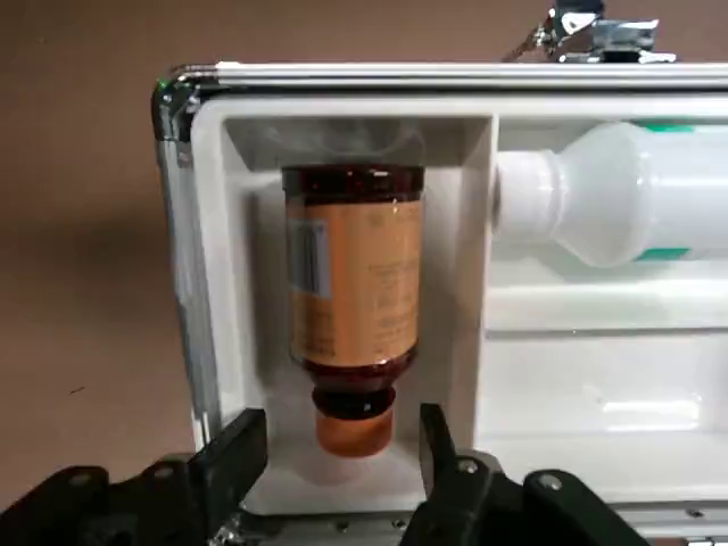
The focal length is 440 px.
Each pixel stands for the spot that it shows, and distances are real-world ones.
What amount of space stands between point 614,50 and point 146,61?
0.690 ft

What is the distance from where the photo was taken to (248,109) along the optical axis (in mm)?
120

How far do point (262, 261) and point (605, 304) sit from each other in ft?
0.426

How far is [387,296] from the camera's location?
5.09 inches

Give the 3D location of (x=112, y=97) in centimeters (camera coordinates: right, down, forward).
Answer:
(-13.0, -9.3, 22.3)

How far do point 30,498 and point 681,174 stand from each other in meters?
0.182

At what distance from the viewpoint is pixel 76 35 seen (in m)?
0.216

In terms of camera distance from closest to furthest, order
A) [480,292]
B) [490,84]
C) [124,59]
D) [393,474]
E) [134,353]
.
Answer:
[490,84]
[480,292]
[393,474]
[124,59]
[134,353]

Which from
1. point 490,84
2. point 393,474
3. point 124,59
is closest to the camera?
point 490,84

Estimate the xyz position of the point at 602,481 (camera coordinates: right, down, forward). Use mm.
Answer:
(91, 78, 169)

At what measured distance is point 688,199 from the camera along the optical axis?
0.125 meters

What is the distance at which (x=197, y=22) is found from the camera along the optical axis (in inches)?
8.49

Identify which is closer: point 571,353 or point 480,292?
point 480,292

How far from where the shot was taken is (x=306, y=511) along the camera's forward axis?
0.158 m

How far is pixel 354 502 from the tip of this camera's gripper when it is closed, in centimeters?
3.1

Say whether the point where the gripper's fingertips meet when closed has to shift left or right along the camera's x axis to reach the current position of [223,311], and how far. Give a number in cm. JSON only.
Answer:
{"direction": "left", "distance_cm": 3.5}

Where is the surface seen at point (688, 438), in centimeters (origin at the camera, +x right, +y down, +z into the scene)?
(14.0, 6.9, 19.0)

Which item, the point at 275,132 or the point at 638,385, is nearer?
the point at 275,132

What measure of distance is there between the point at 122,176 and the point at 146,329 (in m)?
0.087

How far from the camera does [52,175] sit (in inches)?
9.15

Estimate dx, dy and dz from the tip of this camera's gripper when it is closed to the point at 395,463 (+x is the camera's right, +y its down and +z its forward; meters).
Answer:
(0.020, 0.023, 0.019)

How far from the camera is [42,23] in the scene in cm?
21.4

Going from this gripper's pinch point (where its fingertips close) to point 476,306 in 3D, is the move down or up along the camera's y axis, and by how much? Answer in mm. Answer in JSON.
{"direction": "up", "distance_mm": 42}

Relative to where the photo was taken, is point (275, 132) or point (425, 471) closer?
point (425, 471)

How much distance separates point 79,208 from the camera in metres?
0.237

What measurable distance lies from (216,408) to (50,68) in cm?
19.9

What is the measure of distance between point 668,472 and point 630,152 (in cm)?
12.9
